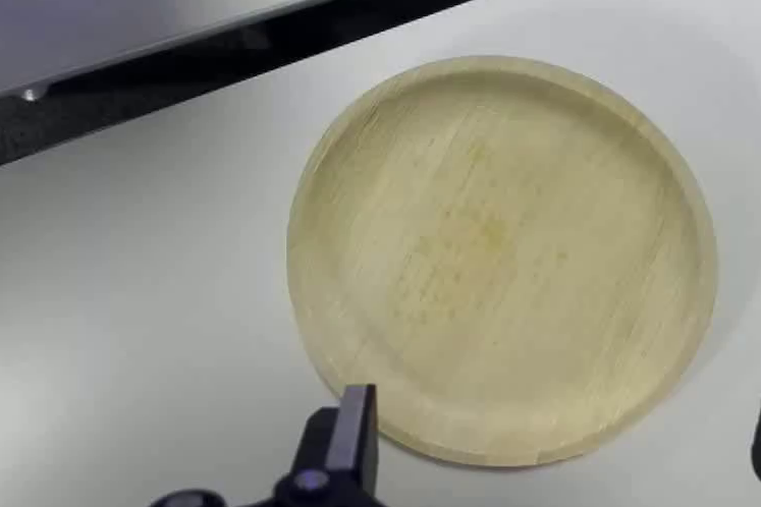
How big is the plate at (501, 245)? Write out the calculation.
Real size ≈ 25.7 cm
Opposite edges: (287, 261), (715, 261)
Size in pixels = 715 − 287 = 428 px
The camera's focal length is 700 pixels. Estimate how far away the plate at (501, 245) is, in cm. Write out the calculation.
Distance from the camera = focal length × real size / size in pixels = 700 × 25.7 / 428 = 42.0 cm
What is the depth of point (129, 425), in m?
0.52
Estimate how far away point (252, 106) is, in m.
0.43
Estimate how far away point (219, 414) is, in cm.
50.5
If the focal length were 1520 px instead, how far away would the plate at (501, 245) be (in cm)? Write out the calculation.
Distance from the camera = focal length × real size / size in pixels = 1520 × 25.7 / 428 = 91.3 cm
